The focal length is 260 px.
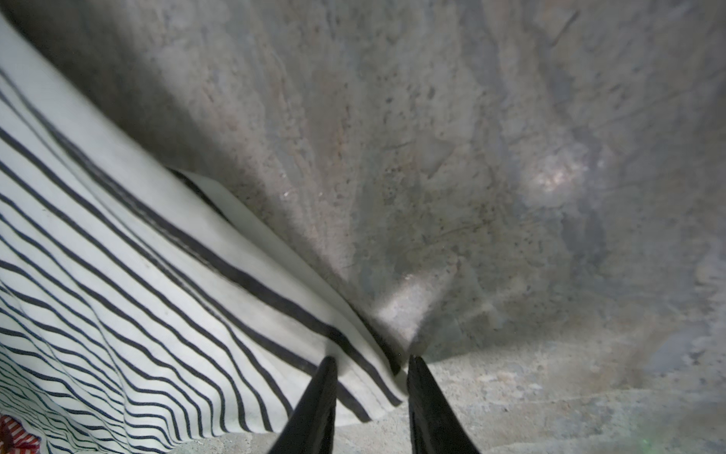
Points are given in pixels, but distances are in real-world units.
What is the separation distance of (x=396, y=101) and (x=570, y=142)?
0.127 ft

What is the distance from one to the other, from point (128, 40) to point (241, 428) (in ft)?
0.63

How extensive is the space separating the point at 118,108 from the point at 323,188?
0.227 ft

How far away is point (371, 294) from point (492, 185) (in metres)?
0.05

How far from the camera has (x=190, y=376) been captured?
149 millimetres

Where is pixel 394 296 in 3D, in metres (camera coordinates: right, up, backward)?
(0.011, -0.022, -0.087)

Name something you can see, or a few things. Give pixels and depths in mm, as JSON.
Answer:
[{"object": "cloth", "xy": [367, 390], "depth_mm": 98}]

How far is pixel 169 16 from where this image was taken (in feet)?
0.21

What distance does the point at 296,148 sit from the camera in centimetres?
7.2

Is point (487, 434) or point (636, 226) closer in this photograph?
point (636, 226)

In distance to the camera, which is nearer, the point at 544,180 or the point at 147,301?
the point at 544,180

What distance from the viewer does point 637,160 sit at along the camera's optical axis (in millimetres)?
52

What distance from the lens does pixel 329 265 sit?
89mm

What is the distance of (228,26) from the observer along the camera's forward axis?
63mm

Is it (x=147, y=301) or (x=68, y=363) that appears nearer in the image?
(x=147, y=301)

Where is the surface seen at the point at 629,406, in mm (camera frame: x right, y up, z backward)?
(87, -55, -82)

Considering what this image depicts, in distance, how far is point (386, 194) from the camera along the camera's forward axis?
0.234 ft

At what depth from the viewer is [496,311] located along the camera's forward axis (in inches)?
3.11
